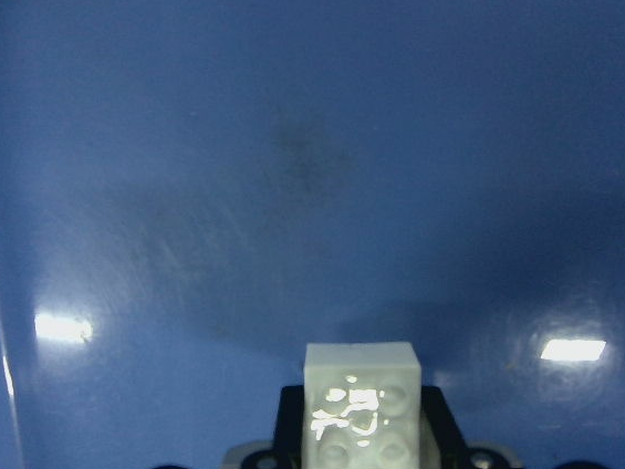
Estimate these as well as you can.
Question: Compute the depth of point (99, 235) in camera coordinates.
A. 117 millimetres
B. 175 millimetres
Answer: B.

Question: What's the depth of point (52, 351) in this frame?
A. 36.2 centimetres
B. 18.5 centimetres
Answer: B.

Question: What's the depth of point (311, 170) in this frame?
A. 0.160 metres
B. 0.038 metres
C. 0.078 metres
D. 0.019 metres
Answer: A.

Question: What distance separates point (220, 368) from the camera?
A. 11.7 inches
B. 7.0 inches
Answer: B.

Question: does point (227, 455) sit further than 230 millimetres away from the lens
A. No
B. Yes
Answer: A.

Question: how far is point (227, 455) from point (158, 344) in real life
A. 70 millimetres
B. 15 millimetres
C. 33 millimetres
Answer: A.

